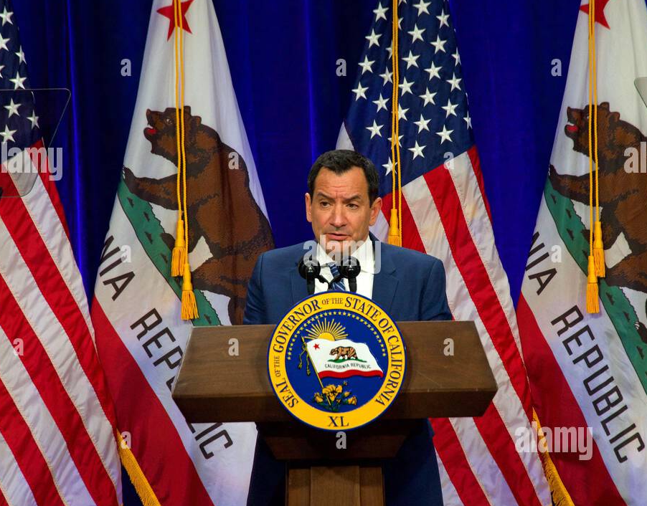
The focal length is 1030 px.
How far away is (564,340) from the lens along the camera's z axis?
387 centimetres

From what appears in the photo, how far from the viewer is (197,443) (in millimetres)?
3843

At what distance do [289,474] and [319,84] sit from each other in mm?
2385

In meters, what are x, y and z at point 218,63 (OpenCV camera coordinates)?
(-0.40, -0.72, 3.98)

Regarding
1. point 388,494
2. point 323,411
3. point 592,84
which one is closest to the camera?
point 323,411

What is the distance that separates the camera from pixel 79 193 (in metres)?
4.13

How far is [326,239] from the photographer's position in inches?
98.4

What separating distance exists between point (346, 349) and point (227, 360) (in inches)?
9.8

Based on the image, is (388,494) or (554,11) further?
(554,11)

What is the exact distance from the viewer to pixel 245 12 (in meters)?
4.15

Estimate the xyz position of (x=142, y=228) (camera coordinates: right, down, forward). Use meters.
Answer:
(-0.67, -0.09, 3.86)

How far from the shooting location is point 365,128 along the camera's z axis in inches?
154

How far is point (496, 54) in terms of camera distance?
164 inches

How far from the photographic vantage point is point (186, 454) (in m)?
3.84

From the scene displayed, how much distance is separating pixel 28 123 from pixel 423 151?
1.42 m

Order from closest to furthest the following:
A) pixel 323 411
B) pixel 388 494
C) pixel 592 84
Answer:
pixel 323 411, pixel 388 494, pixel 592 84

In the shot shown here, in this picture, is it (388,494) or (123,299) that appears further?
(123,299)

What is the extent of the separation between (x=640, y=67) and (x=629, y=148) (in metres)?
0.31

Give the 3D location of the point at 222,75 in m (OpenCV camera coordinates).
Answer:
(-0.38, -0.68, 3.98)

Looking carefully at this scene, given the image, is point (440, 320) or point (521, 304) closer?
point (440, 320)

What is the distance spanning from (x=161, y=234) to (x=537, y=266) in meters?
1.42

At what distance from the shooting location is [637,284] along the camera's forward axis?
12.5ft

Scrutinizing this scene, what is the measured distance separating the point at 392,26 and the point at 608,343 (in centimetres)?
145
